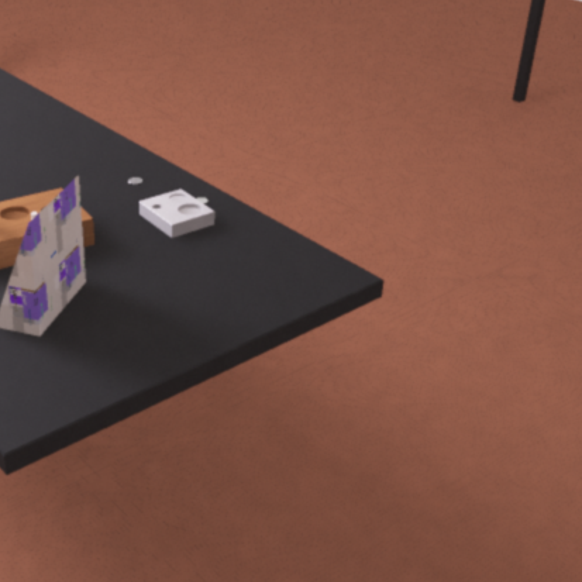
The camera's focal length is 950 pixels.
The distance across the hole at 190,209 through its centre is 0.037 m.
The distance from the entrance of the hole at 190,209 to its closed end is 0.007 m.
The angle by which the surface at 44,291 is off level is 90 deg.
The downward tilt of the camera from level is 32 deg.
